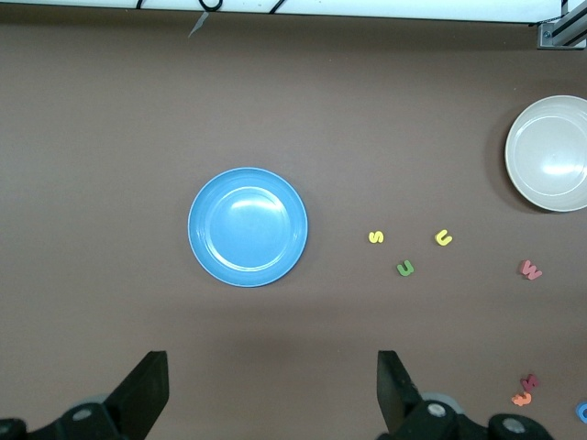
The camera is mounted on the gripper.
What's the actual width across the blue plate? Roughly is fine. 0.20 meters
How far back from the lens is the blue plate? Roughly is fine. 0.60 meters
